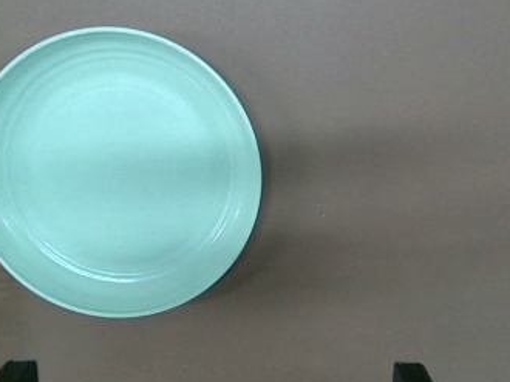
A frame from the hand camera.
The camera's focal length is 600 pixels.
Is the part of the round mint-green plate located at x=112, y=164 lost if only the right half of the frame is kept?
1. no
2. yes
-> 2.
For a grab at the centre of this view, which way should the robot correct to get the round mint-green plate located at x=112, y=164, right or left?
1. left
2. right
-> 1.
